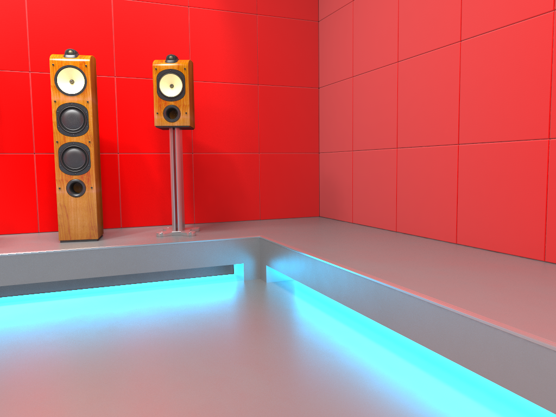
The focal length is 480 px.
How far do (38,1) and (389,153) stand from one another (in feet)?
7.68

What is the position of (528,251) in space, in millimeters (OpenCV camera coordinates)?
(1063, 184, 2047)

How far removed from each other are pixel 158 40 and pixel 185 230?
1.33 meters

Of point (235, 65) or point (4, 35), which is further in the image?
point (235, 65)

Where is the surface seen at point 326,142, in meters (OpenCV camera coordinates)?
(0.37, -0.50, 3.66)

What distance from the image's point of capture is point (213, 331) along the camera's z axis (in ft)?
6.31

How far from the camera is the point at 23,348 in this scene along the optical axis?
5.79 ft

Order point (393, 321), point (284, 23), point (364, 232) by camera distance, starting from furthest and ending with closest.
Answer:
point (284, 23) → point (364, 232) → point (393, 321)

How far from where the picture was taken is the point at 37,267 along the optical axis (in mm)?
2352

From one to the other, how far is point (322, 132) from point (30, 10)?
2103mm

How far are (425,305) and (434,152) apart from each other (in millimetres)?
1306

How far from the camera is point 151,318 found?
2.10 meters

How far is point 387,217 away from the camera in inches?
117

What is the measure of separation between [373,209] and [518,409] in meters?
1.90

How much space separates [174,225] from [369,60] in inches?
63.4

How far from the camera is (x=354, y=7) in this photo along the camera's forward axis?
10.5 ft

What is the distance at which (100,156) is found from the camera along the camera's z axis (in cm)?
316

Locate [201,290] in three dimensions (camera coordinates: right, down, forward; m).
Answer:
(-0.41, 0.44, 2.56)

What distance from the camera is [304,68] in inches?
144

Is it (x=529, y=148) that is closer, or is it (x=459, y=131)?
(x=529, y=148)

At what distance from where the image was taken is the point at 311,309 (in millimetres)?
2199

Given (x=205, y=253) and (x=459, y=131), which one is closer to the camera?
(x=459, y=131)

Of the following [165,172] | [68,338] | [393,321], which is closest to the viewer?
[393,321]
